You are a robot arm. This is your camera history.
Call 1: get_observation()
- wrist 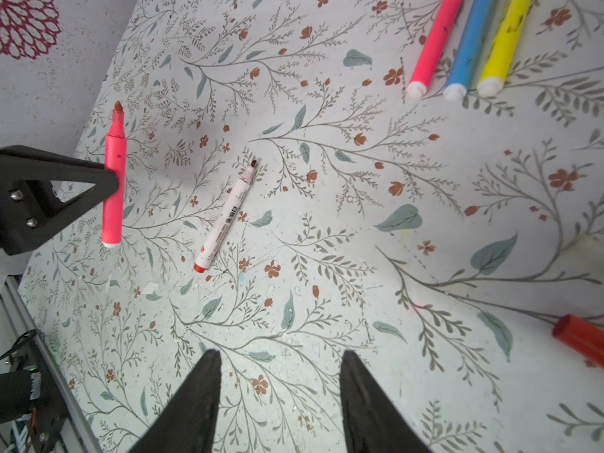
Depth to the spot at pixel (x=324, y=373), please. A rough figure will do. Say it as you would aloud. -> Eight inches
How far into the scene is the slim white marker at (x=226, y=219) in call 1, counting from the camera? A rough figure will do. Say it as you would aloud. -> Eleven inches
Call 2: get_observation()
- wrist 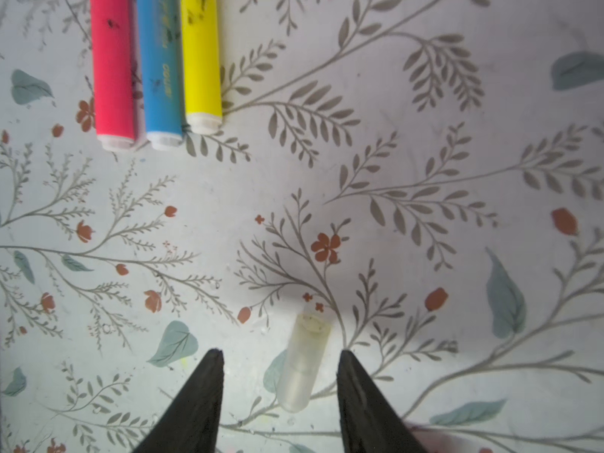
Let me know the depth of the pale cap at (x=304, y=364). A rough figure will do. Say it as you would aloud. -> Five inches
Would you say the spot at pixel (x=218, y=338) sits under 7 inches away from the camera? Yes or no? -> Yes
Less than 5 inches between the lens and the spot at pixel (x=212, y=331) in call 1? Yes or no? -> No
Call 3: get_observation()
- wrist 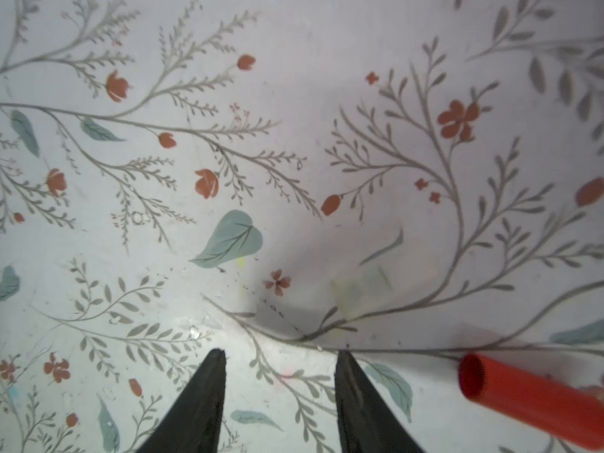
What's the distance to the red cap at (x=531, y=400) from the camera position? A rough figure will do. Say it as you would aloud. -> Four inches
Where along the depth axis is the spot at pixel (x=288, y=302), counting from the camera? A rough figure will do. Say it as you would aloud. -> Four inches
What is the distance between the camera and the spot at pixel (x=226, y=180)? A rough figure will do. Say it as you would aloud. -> Four inches
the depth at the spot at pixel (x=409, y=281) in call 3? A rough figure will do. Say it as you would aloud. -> Four inches
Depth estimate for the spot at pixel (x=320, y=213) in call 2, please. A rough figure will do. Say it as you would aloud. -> Four inches
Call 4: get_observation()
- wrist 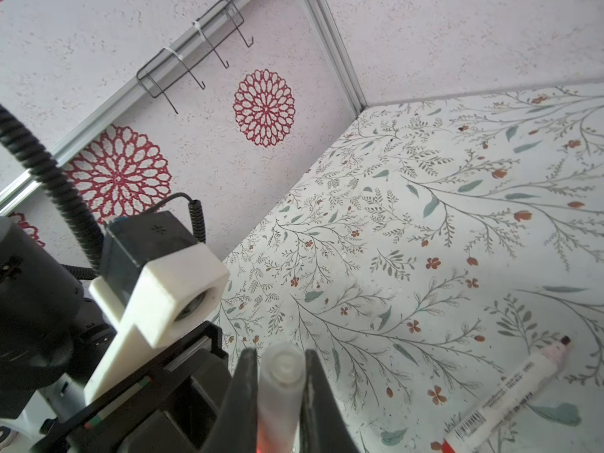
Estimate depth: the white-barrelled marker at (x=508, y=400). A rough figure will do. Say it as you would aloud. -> Eight inches
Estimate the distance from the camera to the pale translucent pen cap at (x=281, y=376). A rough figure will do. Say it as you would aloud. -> Three inches
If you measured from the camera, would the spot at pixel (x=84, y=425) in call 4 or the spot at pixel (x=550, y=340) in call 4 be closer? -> The spot at pixel (x=84, y=425) in call 4
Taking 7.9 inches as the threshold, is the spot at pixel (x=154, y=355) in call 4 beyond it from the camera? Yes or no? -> No
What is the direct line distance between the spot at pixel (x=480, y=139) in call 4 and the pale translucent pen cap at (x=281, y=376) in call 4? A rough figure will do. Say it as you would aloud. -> Eighteen inches
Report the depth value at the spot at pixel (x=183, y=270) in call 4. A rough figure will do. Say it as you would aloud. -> Four inches
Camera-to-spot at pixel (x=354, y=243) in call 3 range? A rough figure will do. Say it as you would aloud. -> Four inches
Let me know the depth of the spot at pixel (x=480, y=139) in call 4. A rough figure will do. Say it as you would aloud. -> Sixteen inches
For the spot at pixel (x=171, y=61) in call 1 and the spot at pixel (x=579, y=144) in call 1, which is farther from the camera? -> The spot at pixel (x=171, y=61) in call 1
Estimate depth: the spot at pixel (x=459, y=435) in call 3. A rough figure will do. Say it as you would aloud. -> Four inches
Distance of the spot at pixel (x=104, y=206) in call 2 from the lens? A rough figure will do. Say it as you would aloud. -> Five inches
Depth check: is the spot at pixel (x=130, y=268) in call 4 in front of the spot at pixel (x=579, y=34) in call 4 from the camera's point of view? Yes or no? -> Yes
